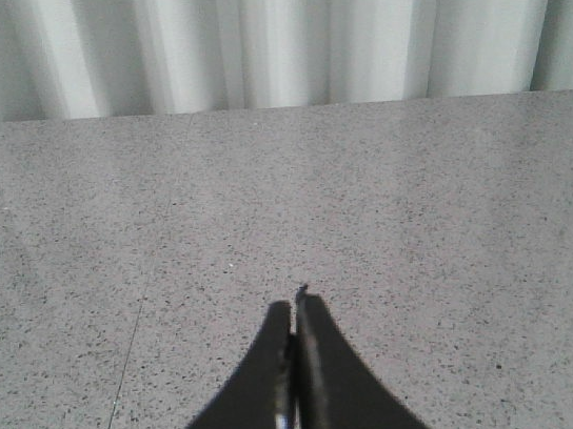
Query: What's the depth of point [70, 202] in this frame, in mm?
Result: approx. 500 mm
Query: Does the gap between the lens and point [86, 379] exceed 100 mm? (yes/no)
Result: yes
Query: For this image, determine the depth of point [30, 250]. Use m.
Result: approx. 0.442 m
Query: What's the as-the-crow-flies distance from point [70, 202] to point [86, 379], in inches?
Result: approx. 8.6 in
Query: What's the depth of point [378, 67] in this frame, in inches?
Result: approx. 25.7 in
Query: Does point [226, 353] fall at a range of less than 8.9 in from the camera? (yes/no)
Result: no
